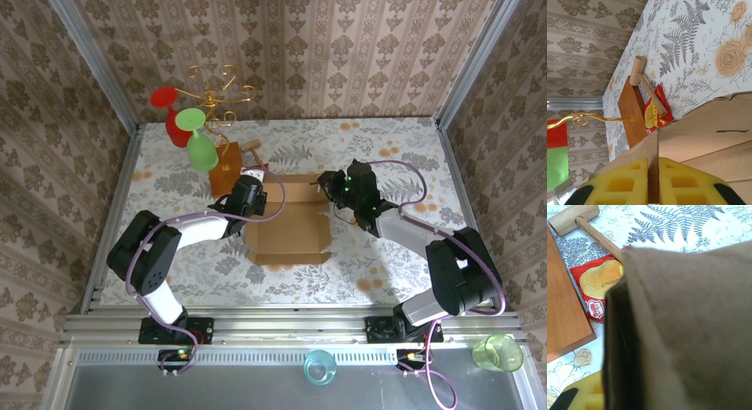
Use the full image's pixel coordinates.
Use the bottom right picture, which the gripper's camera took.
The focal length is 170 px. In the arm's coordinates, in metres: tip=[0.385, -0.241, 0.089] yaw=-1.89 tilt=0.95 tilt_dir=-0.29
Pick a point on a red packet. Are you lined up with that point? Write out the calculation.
Red packet: at (600, 286)
Where the gripper would land if it went straight down: (636, 378)
Error right in the image ≈ -0.036 m
Error up in the image ≈ 0.088 m
Image right, in the arm's axes = (cos(yaw), sin(yaw)) = (cos(-1.89), sin(-1.89)) = (-0.314, -0.949)
Image up, in the arm's axes = (-sin(yaw), cos(yaw)) = (0.949, -0.314)
Move = error right · image right + error up · image up = -0.036 · (-0.314, -0.949) + 0.088 · (0.949, -0.314) = (0.095, 0.007) m
New position = tip + move = (0.385, -0.241) + (0.095, 0.007) = (0.480, -0.234) m
Length of the move = √(0.095² + 0.007²) = 0.095 m
Lined up (within 0.02 m)? 0.095 ≥ 0.02, so no
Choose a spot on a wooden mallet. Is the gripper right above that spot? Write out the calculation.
Wooden mallet: at (574, 218)
Where the gripper would land if it went straight down: (636, 378)
Error right in the image ≈ -0.082 m
Error up in the image ≈ 0.208 m
Image right, in the arm's axes = (cos(yaw), sin(yaw)) = (cos(-1.89), sin(-1.89)) = (-0.314, -0.949)
Image up, in the arm's axes = (-sin(yaw), cos(yaw)) = (0.949, -0.314)
Move = error right · image right + error up · image up = -0.082 · (-0.314, -0.949) + 0.208 · (0.949, -0.314) = (0.223, 0.013) m
New position = tip + move = (0.385, -0.241) + (0.223, 0.013) = (0.608, -0.228) m
Length of the move = √(0.223² + 0.013²) = 0.223 m
Lined up (within 0.02 m)? 0.223 ≥ 0.02, so no
